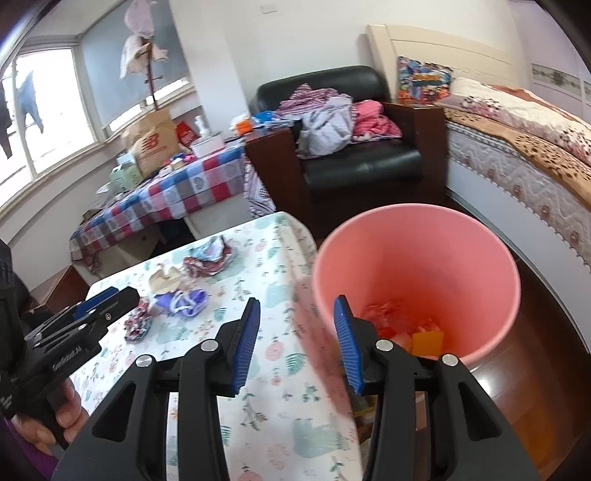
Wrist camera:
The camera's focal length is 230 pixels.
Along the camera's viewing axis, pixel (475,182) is 744 mm out.
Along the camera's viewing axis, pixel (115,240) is 958 mm out.
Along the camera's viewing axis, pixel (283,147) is 801 mm out.
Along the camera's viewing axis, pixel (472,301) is 228 mm out.
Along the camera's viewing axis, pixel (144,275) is 372 mm out.
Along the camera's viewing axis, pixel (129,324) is 247 mm out.
